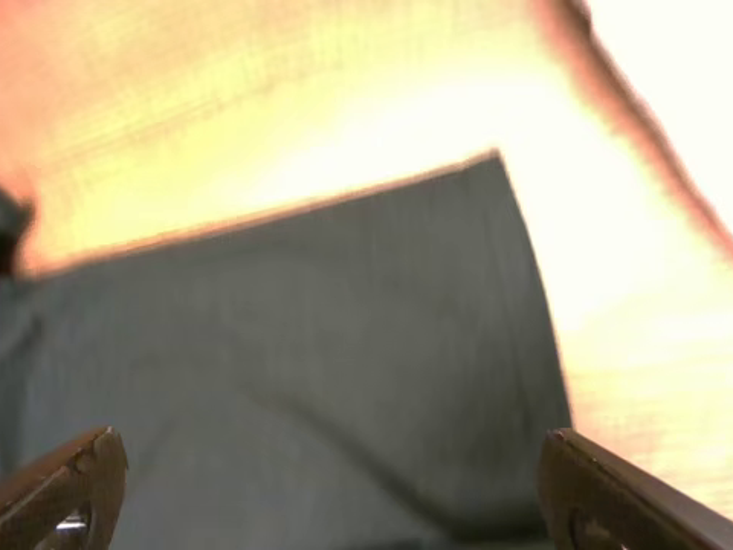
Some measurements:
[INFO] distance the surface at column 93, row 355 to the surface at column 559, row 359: 12.5 inches
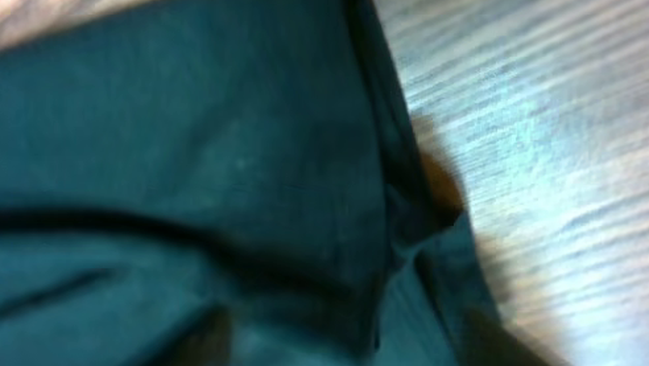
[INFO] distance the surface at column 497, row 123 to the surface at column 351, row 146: 2.0 inches
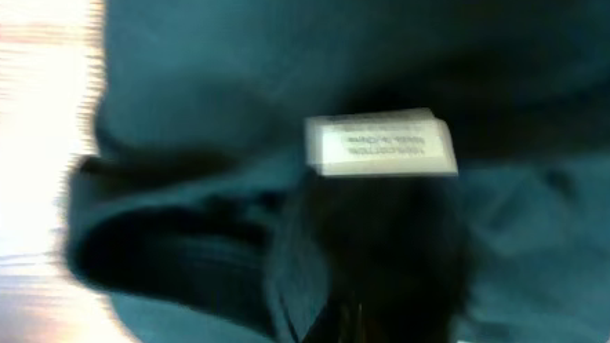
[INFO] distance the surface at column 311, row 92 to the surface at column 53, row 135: 5.7 inches
